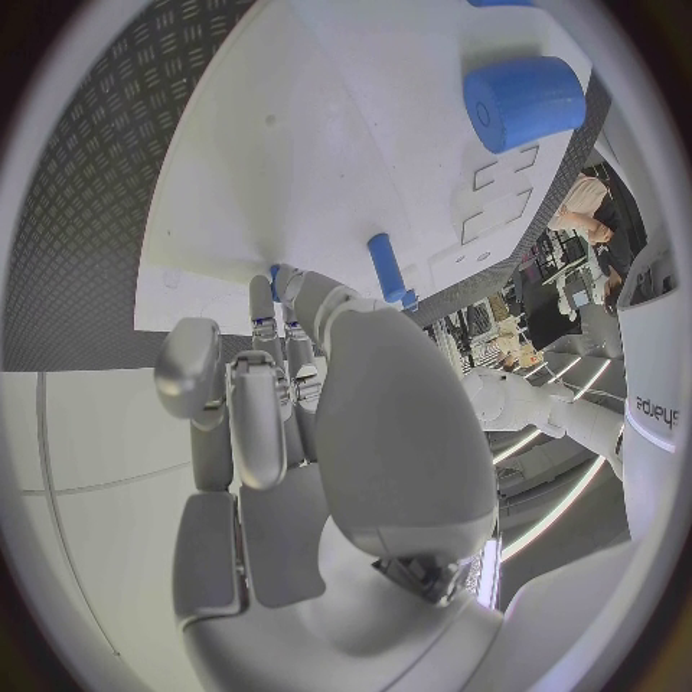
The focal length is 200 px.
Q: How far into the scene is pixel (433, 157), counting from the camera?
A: 8.5 cm
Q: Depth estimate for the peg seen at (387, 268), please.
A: 12.5 cm
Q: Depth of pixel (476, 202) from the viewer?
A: 10.7 cm
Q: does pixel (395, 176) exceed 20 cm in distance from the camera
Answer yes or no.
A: no
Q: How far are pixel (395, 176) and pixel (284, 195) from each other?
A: 6.5 cm
